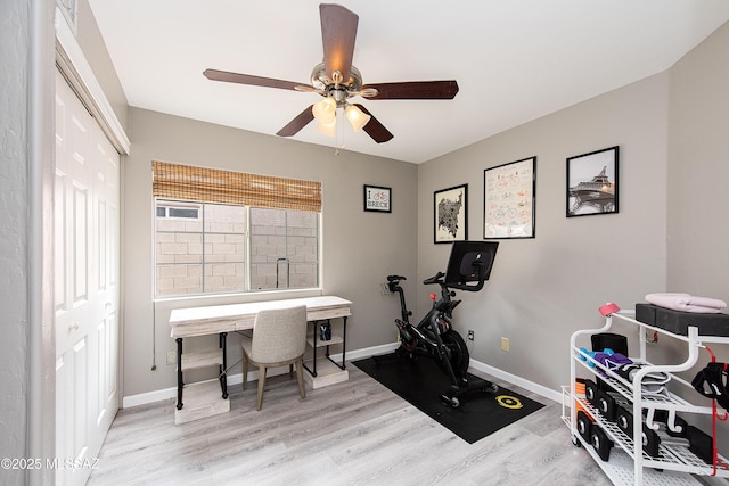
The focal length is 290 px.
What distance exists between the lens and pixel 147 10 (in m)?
1.52

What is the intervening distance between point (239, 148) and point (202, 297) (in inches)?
60.0

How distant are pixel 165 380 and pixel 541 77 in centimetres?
395

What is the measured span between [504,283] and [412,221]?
1.53 meters

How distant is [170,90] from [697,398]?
13.5ft

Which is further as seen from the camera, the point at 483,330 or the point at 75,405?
the point at 483,330

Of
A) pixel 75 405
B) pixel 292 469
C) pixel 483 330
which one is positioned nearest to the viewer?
pixel 75 405

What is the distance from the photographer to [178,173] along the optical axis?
107 inches

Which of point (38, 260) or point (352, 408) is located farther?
point (352, 408)

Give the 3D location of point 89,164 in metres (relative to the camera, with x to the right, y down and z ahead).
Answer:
(-1.60, -0.46, 1.70)

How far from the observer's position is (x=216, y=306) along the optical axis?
281cm

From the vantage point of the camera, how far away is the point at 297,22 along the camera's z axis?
1.59 metres

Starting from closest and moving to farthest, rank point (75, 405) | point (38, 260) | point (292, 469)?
point (38, 260) < point (75, 405) < point (292, 469)

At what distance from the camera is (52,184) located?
0.53 m

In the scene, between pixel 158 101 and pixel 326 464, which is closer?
pixel 326 464

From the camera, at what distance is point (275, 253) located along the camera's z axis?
3494 mm

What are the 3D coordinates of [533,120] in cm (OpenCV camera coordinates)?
(160, -116, 276)

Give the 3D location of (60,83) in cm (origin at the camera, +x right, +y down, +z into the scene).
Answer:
(-134, -70, 129)

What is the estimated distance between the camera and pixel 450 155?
3.66 metres

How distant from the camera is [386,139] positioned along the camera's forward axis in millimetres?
2240

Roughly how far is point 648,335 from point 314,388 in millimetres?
2688

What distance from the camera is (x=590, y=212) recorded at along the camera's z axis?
7.77 ft

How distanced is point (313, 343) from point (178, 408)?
1236 millimetres
